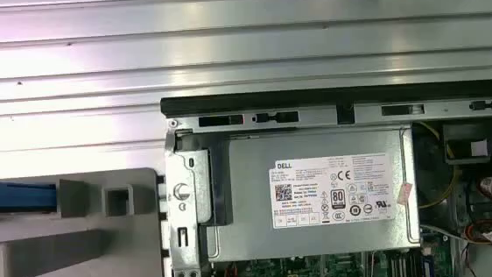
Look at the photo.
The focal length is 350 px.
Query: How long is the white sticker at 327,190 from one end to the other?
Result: 0.078 metres
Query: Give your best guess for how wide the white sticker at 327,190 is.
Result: 0.042 metres
